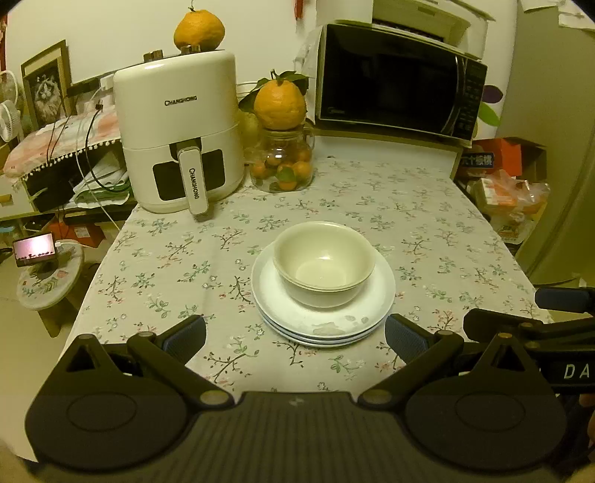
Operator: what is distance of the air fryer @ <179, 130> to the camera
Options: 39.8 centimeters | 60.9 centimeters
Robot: 39.8 centimeters
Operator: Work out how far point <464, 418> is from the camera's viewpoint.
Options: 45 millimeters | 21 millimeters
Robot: 45 millimeters
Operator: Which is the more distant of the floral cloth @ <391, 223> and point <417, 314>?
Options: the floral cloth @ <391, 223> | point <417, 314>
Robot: the floral cloth @ <391, 223>
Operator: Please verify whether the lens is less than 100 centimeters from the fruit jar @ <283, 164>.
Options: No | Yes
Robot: Yes
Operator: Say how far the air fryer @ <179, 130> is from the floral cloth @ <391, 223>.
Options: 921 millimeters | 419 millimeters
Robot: 419 millimeters
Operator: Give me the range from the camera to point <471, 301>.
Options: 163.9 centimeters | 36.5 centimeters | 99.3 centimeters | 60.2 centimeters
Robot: 36.5 centimeters
